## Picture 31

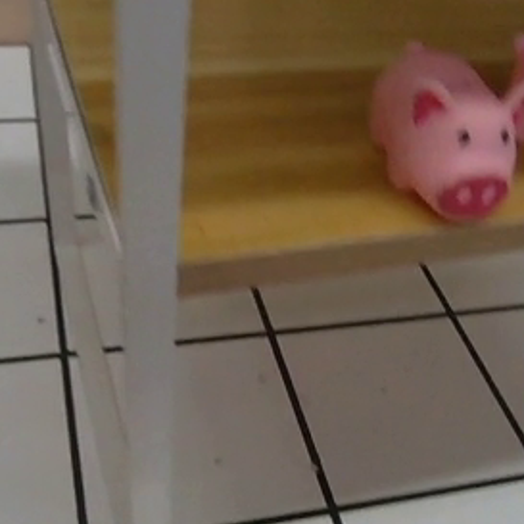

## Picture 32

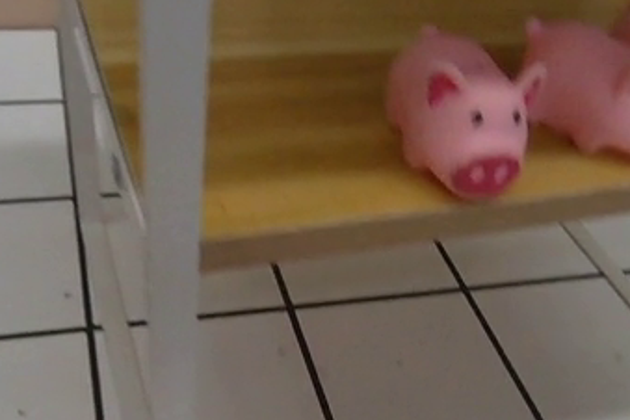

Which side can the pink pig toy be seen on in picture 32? right
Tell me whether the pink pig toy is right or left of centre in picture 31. right
